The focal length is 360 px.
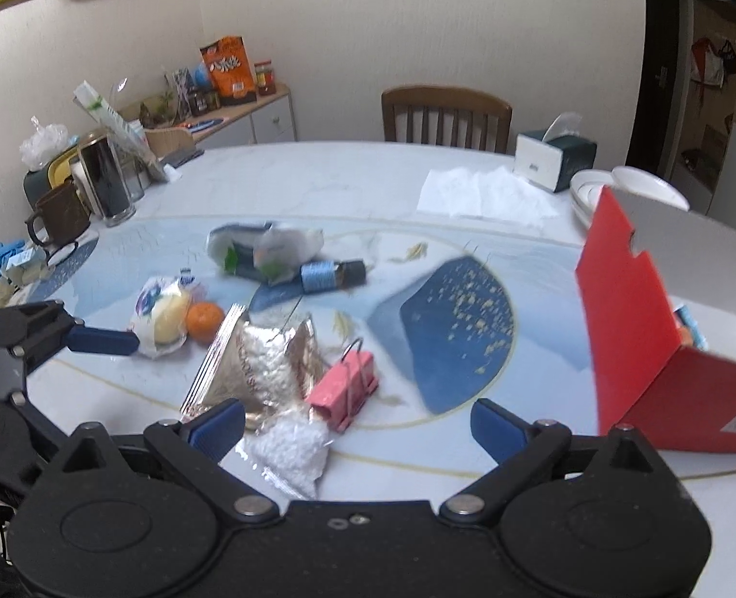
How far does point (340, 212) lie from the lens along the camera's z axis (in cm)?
46.1

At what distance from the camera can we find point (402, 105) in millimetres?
1139

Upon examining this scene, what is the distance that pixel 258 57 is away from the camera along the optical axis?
1.121m

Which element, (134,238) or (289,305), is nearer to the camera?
(289,305)

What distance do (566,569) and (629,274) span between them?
0.255 m

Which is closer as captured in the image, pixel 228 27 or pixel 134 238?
pixel 134 238

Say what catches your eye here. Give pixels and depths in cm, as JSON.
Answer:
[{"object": "snack-laden sideboard", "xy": [253, 114], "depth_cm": 100.2}, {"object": "round table", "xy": [348, 180], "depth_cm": 53.9}, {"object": "wooden chair", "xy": [445, 98], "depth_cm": 107.3}, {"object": "tissue box", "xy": [553, 162], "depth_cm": 46.6}]

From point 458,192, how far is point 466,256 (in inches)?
6.03

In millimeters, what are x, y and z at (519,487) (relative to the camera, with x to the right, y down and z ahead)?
(30, 37, 60)

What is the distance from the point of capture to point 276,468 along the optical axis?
7.90 inches

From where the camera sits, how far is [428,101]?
3.603ft

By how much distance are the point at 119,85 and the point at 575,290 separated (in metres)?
1.183

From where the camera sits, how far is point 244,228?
12.56 inches

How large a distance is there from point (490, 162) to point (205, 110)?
0.992m

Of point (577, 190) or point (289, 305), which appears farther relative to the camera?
point (577, 190)

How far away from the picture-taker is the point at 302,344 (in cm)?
25.5

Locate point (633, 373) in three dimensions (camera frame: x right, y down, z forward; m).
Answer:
(0.173, 0.046, 0.183)

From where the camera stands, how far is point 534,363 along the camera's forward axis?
10.60 inches
